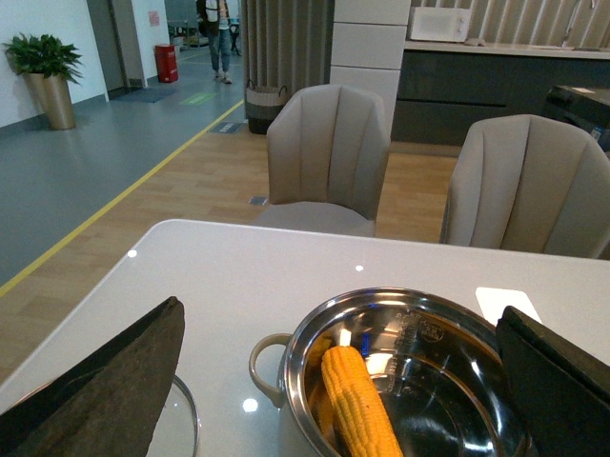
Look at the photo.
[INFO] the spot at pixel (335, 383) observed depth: 38.2 centimeters.
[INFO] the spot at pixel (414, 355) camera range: 43.8 centimeters.
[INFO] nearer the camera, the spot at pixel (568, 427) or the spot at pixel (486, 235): The spot at pixel (568, 427).
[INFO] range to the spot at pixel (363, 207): 142.6 centimeters.
